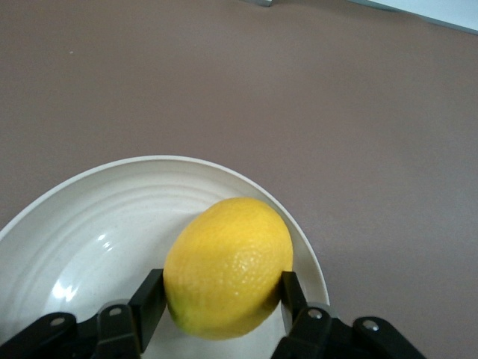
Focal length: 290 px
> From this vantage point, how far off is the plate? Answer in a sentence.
The depth at the plate is 165 mm.
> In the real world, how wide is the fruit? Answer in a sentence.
Edge to edge, the fruit spans 56 mm.
